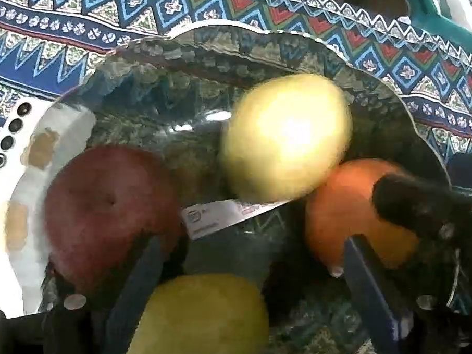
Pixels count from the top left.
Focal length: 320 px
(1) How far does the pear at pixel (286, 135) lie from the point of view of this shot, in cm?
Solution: I'd estimate 15.0 centimetres.
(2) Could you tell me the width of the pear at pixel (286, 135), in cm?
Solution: 7.3 centimetres or so.
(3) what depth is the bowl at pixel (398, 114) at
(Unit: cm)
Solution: Its depth is about 18.5 centimetres.
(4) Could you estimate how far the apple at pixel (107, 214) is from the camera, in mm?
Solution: Somewhere near 124 millimetres.
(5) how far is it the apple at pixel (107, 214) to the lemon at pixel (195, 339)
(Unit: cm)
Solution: That's roughly 6.3 centimetres.
